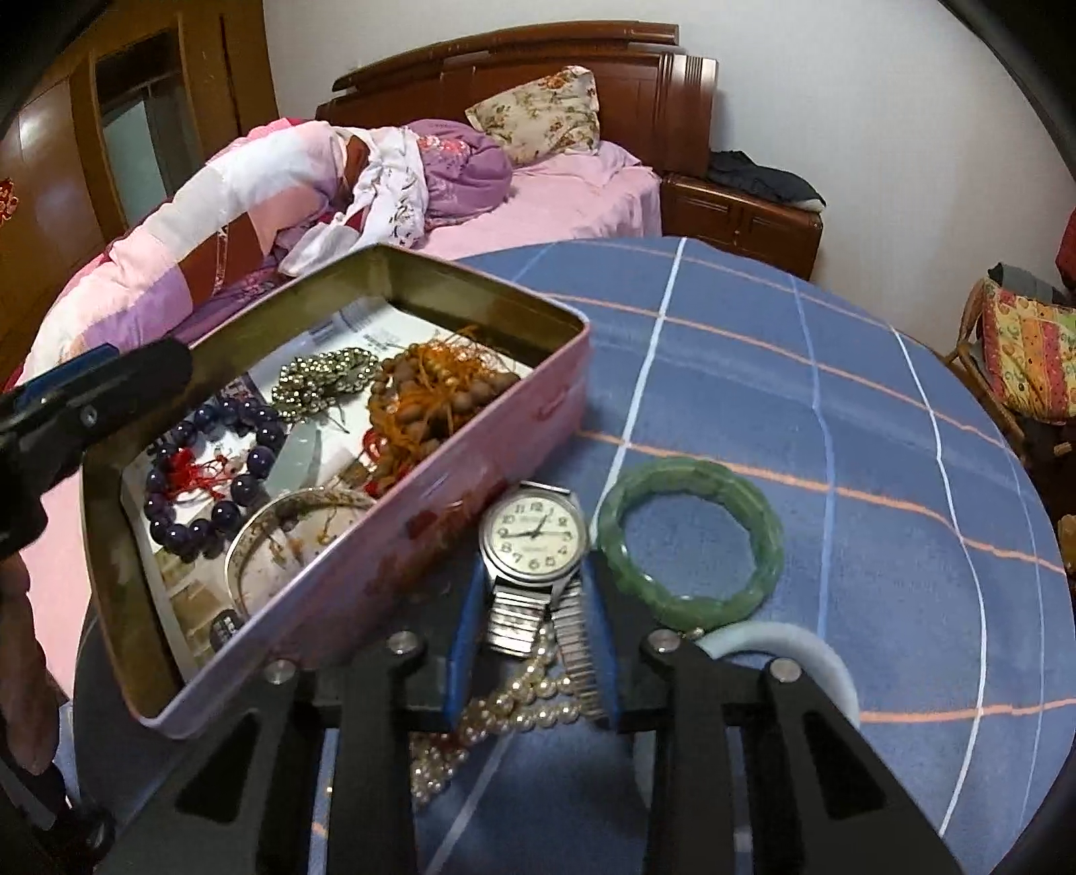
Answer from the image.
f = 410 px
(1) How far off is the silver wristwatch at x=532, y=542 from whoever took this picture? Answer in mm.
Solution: approximately 122 mm
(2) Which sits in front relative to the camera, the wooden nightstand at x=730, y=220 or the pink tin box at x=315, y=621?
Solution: the pink tin box
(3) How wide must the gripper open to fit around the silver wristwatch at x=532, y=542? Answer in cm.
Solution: approximately 2.7 cm
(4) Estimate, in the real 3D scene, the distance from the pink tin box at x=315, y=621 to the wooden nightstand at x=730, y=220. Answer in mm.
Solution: approximately 1402 mm
